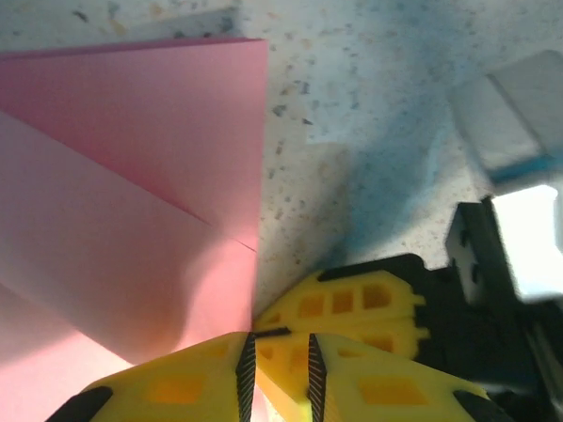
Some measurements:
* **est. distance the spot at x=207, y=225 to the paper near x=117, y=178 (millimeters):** 29
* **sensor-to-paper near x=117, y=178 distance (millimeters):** 75
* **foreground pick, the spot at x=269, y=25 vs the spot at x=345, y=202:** spot at x=269, y=25
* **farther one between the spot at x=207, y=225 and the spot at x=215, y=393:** spot at x=207, y=225
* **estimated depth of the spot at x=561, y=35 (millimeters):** 208
